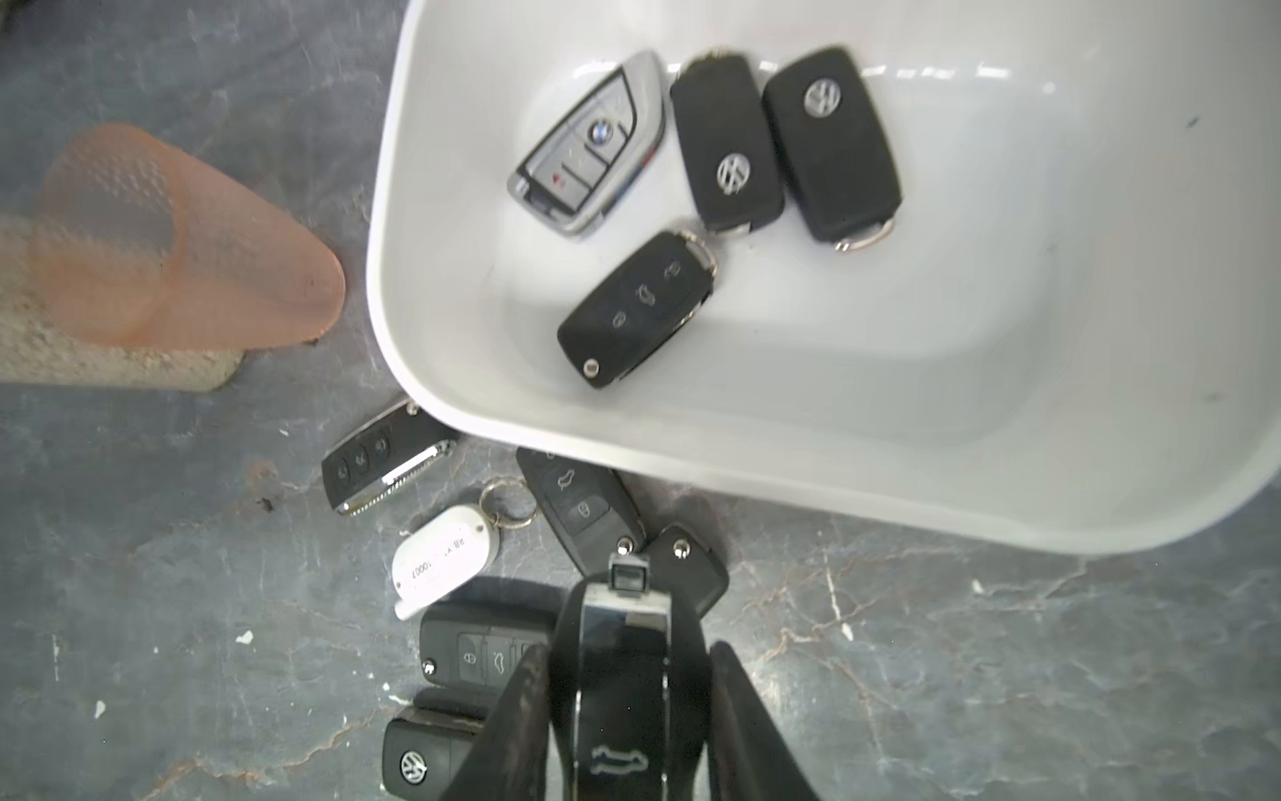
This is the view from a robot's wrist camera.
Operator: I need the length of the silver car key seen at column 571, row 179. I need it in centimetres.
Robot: 7.1
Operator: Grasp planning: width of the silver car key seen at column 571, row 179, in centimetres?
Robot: 3.9
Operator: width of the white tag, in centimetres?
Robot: 3.1
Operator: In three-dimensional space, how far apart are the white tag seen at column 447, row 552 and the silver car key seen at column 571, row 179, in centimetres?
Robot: 16.0
